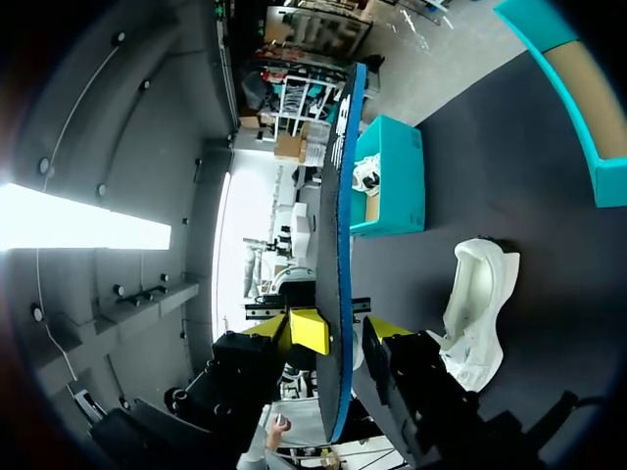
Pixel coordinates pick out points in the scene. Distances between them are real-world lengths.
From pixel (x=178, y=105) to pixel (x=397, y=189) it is 163 inches.
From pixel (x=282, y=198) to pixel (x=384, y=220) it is 172 inches.
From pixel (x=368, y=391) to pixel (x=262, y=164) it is 197 inches.
